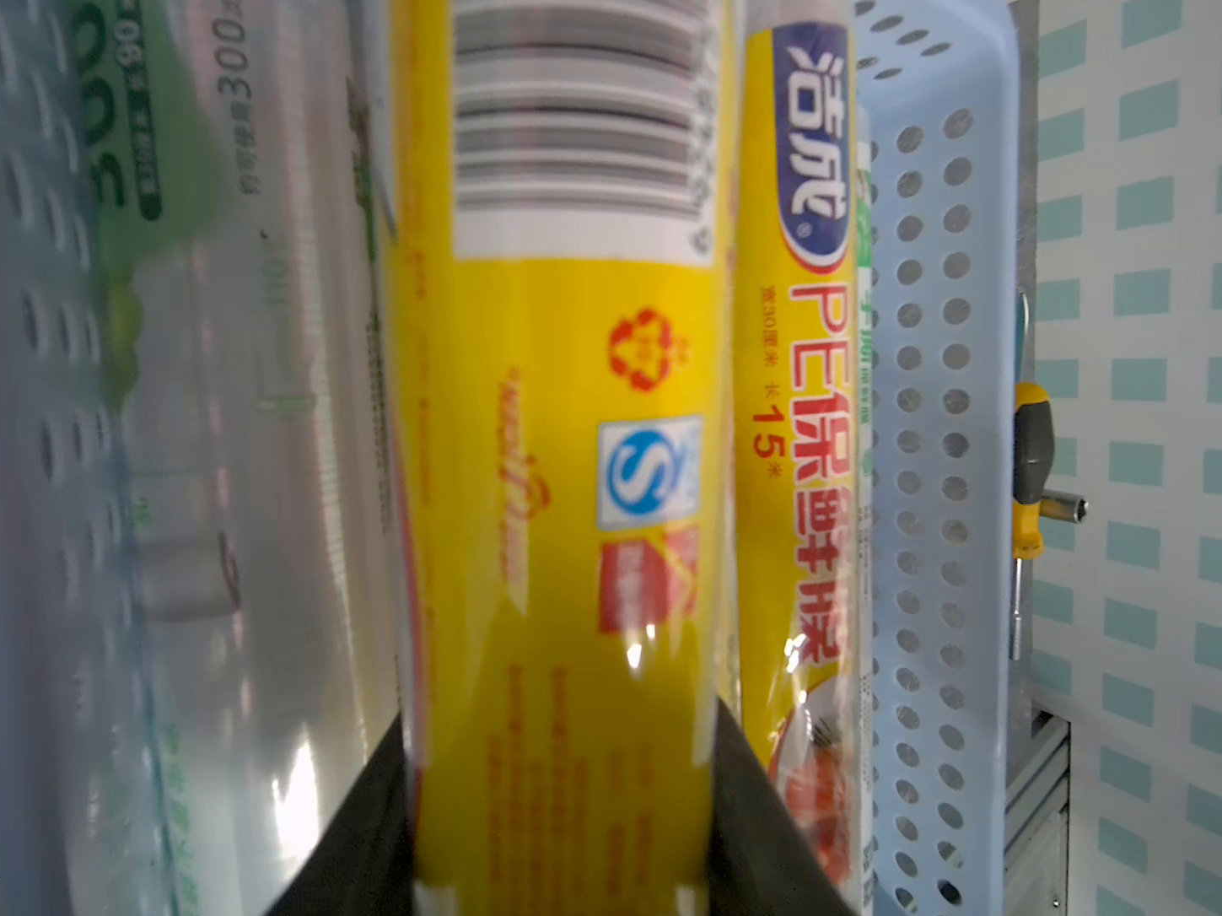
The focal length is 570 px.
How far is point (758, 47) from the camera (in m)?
0.141
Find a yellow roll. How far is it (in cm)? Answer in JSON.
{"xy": [553, 453], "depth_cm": 5.5}
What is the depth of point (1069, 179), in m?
0.442
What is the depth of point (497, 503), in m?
0.056
